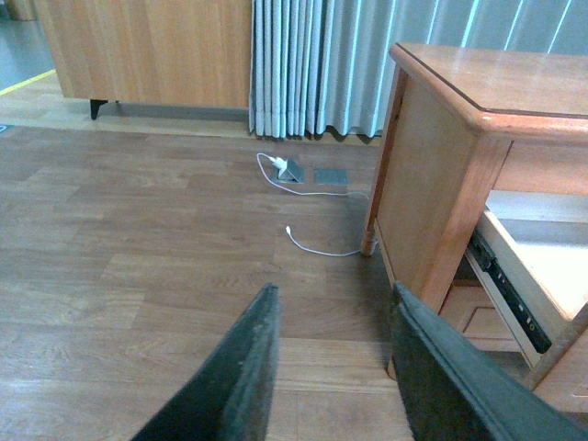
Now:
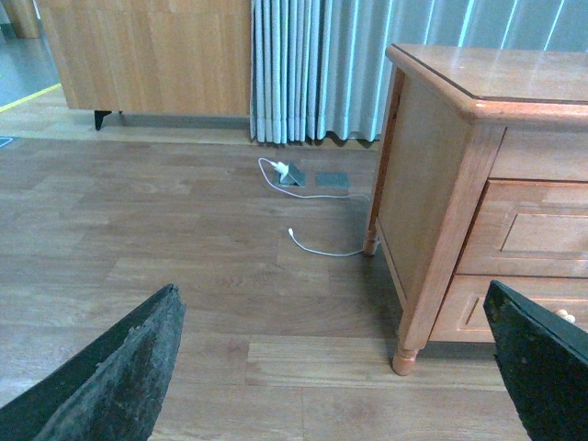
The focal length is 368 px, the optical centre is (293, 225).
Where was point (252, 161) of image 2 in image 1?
[250, 155]
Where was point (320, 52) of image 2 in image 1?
[321, 46]
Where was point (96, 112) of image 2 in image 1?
[92, 101]
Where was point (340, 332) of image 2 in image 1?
[336, 334]
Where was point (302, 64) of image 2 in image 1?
[303, 57]
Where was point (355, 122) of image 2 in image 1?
[355, 117]
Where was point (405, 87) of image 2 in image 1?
[409, 89]
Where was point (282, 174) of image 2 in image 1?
[280, 169]
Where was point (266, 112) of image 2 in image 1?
[266, 106]
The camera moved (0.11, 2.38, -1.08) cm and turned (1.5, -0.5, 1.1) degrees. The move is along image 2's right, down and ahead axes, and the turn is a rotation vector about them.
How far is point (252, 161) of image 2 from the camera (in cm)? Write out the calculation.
Same point in image 1: (250, 155)
Lens distortion: small
Without the rotation = (250, 155) rotated by (-1.5, 0.5, -1.1) degrees = (252, 166)
Parallax in y = 166 - 161 = 5 px, too small to triangulate
Depth by eye: about 150.9 cm
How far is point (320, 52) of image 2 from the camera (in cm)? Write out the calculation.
Same point in image 1: (321, 46)
Lens distortion: small
Without the rotation = (321, 46) rotated by (-1.5, 0.5, -1.1) degrees = (321, 57)
Parallax in y = 57 - 52 = 5 px, too small to triangulate
Depth by eye: about 148.5 cm
